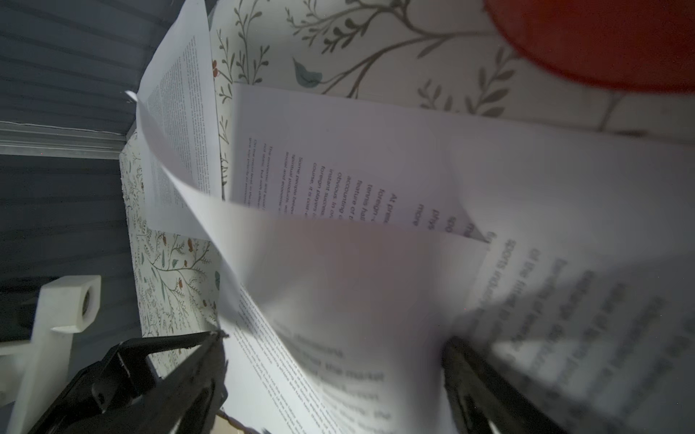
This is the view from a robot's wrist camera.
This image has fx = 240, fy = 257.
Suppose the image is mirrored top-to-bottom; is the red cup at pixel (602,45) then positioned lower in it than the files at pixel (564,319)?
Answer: Yes.
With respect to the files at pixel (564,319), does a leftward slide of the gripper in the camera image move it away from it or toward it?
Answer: Away from it.
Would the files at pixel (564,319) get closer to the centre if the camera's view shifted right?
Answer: Yes.
